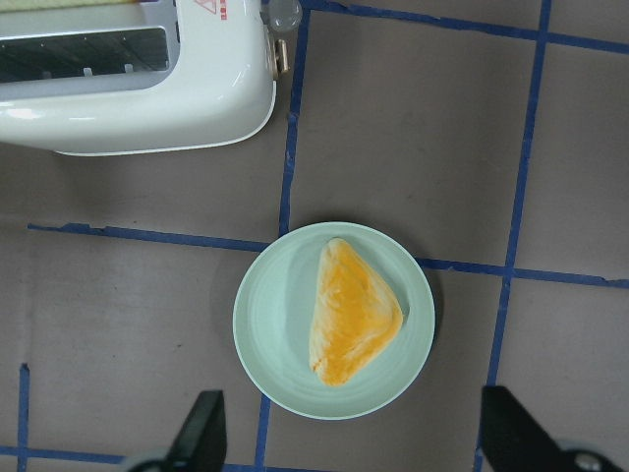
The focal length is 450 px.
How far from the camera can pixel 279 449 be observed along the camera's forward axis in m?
0.48

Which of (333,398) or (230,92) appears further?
(333,398)

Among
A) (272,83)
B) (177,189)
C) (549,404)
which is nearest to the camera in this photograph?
(272,83)

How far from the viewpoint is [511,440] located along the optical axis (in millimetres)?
126

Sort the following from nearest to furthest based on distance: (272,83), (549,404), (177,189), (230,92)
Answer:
(230,92), (272,83), (177,189), (549,404)

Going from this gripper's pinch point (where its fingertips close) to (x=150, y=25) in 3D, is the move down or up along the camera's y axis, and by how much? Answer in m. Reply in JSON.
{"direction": "up", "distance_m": 0.190}

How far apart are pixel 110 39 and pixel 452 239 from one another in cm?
35.0

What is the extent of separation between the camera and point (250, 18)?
0.935ft

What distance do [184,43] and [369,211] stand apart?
244 millimetres

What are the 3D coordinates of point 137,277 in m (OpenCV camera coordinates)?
(-0.184, 0.045, 0.455)

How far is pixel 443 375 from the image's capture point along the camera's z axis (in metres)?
0.48

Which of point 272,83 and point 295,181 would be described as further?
point 295,181

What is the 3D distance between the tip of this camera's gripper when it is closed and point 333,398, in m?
0.33

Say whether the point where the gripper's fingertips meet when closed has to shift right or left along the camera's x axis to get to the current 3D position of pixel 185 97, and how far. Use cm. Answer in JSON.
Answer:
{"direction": "left", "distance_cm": 9.6}

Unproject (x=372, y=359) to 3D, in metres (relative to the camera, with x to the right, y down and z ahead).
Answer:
(0.052, 0.126, 0.453)

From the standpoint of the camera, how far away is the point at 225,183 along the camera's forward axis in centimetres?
45.0

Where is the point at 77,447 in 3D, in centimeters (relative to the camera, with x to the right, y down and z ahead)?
(-25.3, 22.3, 46.9)

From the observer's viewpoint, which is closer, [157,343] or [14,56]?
[14,56]

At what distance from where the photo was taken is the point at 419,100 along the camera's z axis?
0.45 metres

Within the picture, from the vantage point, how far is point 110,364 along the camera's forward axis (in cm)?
46.2

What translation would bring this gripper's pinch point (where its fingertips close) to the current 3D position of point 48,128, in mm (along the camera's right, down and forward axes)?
(-184, -127, 129)

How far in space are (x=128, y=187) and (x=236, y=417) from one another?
260mm

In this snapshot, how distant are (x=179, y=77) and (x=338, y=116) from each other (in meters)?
0.20

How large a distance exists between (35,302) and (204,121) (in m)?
0.29

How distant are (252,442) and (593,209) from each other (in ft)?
1.43

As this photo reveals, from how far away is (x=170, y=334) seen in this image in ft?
1.52

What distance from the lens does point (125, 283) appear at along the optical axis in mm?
455
